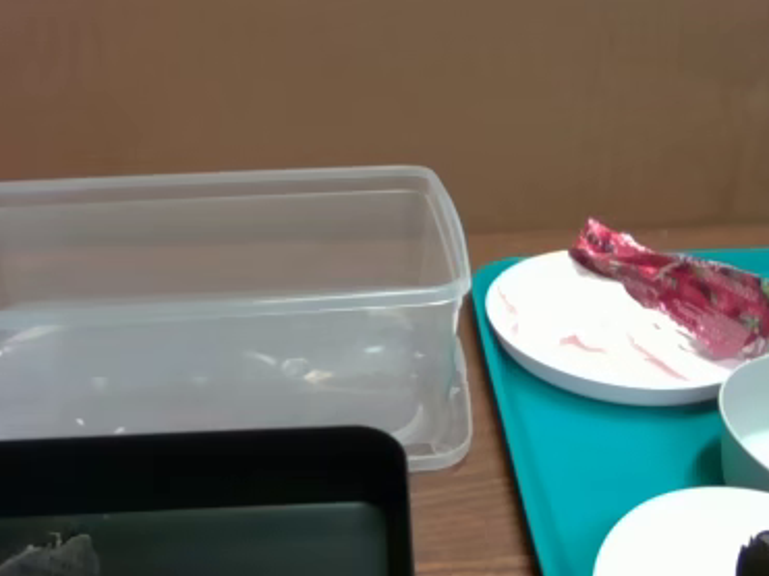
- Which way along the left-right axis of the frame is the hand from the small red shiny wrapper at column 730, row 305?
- left
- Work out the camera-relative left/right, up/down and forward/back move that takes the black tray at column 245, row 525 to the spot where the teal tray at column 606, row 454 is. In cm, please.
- 18.1 cm right / 2.6 cm up / 3.9 cm forward
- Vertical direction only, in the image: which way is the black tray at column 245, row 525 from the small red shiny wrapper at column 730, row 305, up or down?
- down
